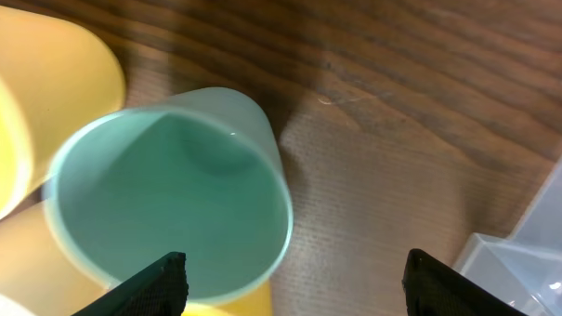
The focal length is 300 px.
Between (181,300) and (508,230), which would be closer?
(181,300)

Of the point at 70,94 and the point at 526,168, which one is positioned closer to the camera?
the point at 70,94

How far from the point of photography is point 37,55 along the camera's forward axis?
0.100 m

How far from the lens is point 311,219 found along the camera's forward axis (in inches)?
7.85

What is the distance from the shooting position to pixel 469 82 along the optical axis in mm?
162

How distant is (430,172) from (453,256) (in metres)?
0.073

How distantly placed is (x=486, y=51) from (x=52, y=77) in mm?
195

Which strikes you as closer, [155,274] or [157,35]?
[155,274]

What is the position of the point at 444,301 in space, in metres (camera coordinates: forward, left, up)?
(0.071, -0.039, -0.035)

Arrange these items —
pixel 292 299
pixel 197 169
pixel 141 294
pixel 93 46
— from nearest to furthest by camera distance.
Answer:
pixel 141 294 → pixel 93 46 → pixel 197 169 → pixel 292 299

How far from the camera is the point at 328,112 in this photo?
0.560ft

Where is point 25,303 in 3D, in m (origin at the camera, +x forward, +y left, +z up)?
(0.117, 0.098, -0.056)

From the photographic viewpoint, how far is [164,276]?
82mm

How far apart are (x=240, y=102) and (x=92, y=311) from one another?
0.100m

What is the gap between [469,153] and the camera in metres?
0.178

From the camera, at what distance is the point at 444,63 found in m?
0.158

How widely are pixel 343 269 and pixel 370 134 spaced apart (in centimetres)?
10.2

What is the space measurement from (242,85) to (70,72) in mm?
78

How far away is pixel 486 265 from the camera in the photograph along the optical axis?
0.204m

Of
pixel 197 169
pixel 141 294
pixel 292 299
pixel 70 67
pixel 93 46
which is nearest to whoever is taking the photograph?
pixel 141 294

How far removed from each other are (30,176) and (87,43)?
0.239 ft

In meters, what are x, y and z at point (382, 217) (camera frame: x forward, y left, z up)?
(0.198, -0.067, -0.040)

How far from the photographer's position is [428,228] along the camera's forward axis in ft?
0.657
